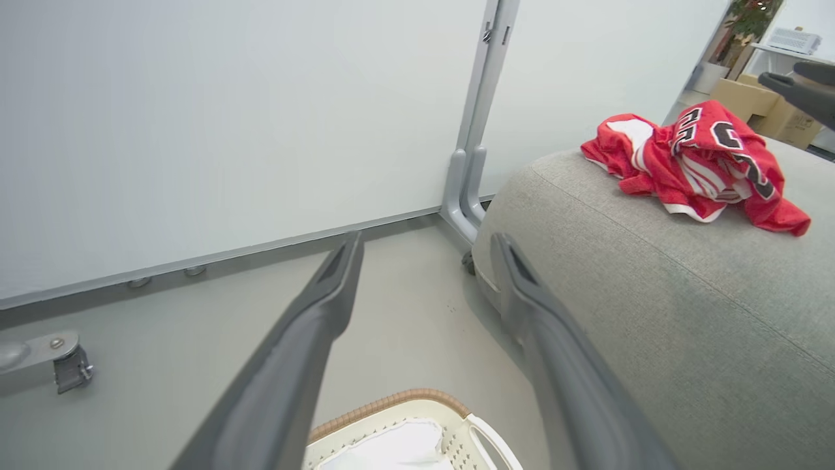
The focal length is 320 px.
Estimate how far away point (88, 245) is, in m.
0.460
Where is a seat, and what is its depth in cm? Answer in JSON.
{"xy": [653, 294], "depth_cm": 35.4}
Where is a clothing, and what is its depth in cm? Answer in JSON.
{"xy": [698, 163], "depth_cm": 36.6}
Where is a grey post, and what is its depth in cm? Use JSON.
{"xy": [473, 129], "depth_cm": 74.3}
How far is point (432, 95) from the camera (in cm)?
63.0
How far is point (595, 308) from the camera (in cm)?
40.6
